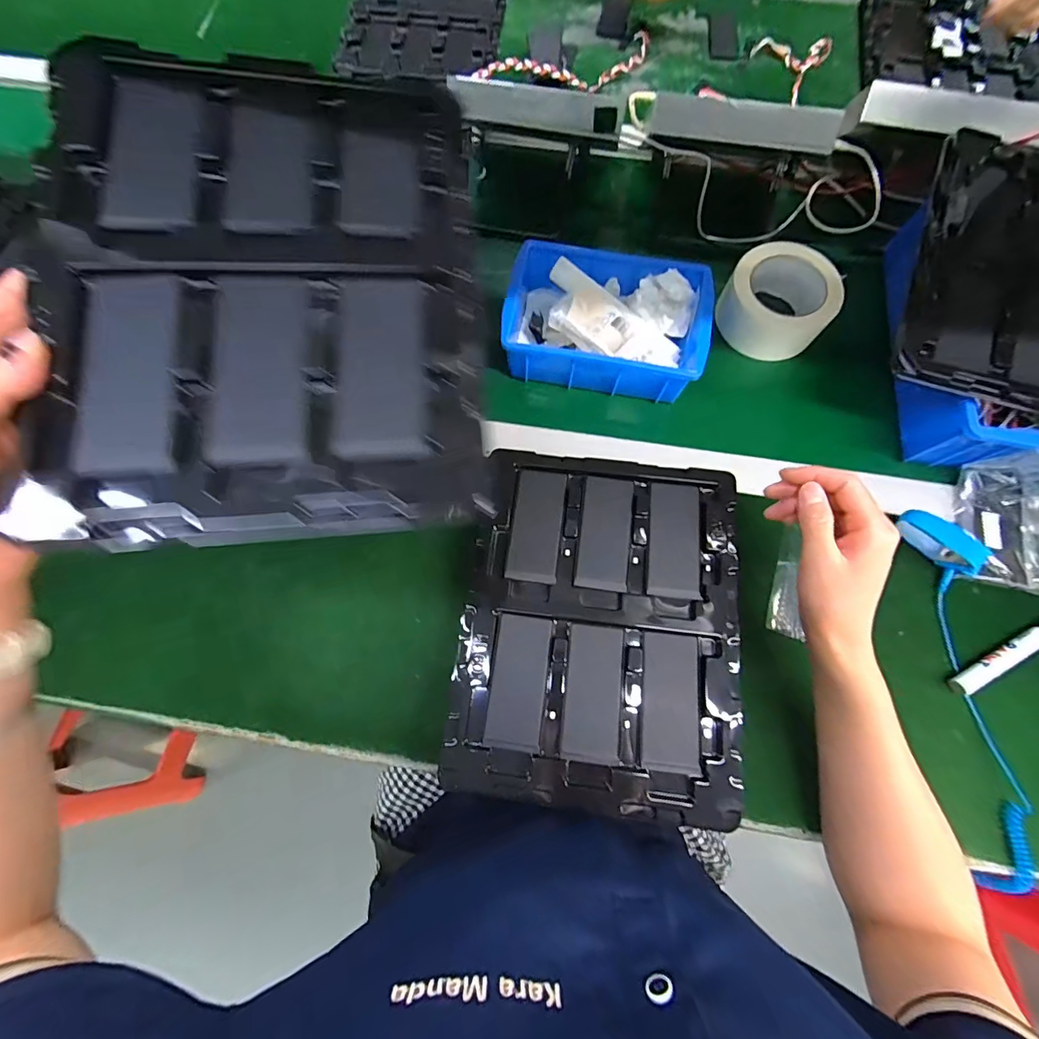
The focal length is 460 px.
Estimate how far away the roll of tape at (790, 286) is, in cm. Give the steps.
Opposite edges: (716, 301), (844, 301)
Physical size ≈ 14.0 cm
Apparent size = 844 − 716 = 128 px
Depth = focal length × physical size ÷ apparent size = 460 × 14.0 ÷ 128 = 50.3 cm
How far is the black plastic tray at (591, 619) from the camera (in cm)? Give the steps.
Opposite edges: (589, 458), (589, 813)
Physical size ≈ 28.6 cm
Apparent size = 813 − 458 = 355 px
Depth = focal length × physical size ÷ apparent size = 460 × 28.6 ÷ 355 = 37.1 cm
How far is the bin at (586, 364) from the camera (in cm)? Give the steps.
Opposite edges: (502, 305), (712, 338)
Physical size ≈ 22.4 cm
Apparent size = √((712 − 502)² + (338 − 305)²) = 213 px
Depth = focal length × physical size ÷ apparent size = 460 × 22.4 ÷ 213 = 48.4 cm
